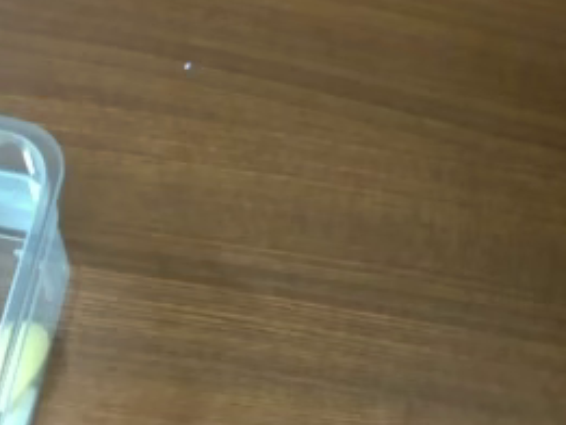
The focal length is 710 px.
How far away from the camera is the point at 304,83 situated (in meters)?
0.419

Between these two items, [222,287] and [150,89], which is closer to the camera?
[222,287]

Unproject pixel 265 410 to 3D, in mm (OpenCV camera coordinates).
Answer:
(-8, 96, 335)

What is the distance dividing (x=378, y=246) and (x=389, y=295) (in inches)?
1.13

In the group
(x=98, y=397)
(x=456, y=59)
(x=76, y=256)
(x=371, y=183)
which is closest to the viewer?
(x=98, y=397)

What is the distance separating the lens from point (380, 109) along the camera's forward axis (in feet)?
1.371

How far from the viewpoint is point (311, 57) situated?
42.7 cm

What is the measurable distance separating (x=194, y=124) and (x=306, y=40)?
9.1 centimetres

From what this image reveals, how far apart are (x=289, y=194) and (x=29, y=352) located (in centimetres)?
15.7

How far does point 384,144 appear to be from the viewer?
0.408m

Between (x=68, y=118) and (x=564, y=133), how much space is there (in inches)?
11.40

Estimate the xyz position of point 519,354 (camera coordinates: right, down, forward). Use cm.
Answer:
(12.4, 7.5, 36.4)

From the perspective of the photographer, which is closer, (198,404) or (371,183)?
(198,404)

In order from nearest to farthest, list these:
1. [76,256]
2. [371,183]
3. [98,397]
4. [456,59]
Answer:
[98,397] → [76,256] → [371,183] → [456,59]

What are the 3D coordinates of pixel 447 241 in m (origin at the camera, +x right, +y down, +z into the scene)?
(0.091, 0.017, 0.387)

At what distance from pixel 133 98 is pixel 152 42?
0.130 ft

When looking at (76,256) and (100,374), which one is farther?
(76,256)

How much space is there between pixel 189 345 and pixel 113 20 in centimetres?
20.0

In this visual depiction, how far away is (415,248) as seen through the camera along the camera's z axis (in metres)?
0.383

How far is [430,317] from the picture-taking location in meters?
0.367

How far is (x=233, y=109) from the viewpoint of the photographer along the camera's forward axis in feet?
1.328

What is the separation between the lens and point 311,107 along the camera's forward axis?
0.412 m

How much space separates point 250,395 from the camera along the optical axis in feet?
1.105
